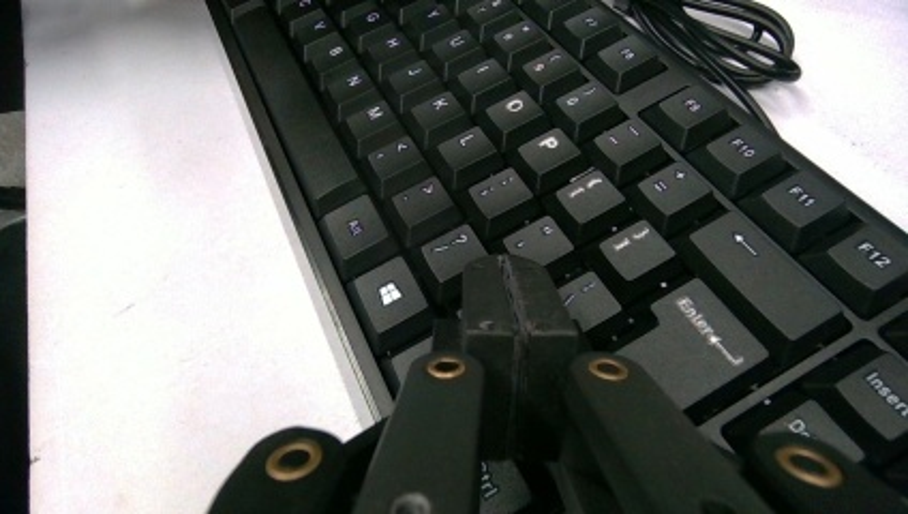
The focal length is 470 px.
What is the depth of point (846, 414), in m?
0.09
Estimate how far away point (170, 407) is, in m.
0.13
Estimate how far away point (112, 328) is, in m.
0.14
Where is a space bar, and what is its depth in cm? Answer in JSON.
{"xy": [320, 163], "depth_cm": 14.5}
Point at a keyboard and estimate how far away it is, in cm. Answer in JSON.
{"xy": [487, 127], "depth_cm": 14.2}
